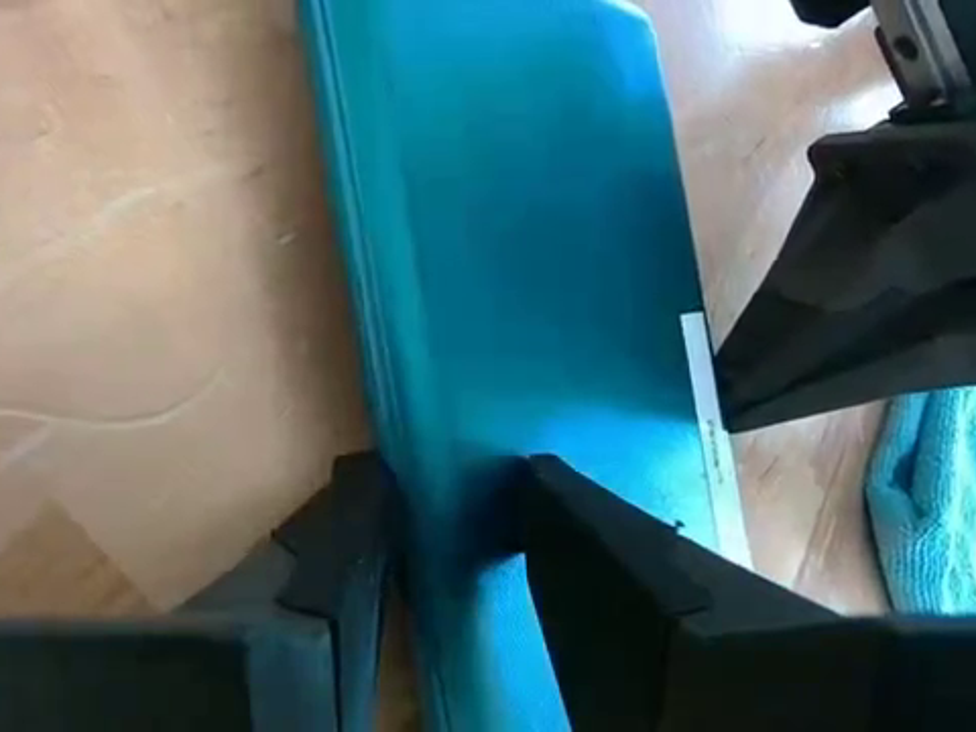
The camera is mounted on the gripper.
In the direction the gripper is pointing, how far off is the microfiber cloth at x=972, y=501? 8.1 centimeters or so.
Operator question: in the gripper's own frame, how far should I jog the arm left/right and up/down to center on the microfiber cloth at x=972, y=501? Go 16.7 centimeters to the right and 5.2 centimeters down.
